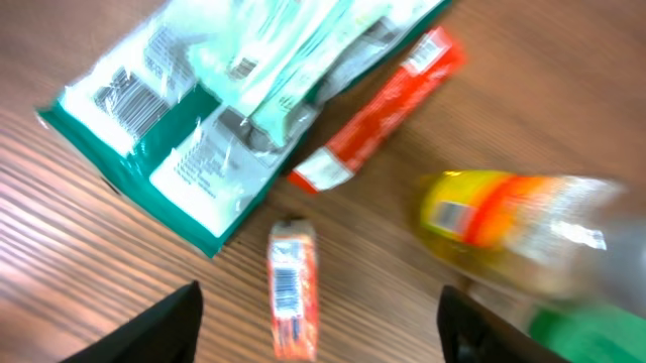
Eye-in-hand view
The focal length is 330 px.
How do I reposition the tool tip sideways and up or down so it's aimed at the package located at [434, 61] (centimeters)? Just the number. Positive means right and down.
[8.1, -5.3]
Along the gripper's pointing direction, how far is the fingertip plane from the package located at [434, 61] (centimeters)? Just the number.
17.5
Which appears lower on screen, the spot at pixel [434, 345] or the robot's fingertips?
the spot at pixel [434, 345]
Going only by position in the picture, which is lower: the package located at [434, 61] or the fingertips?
the fingertips
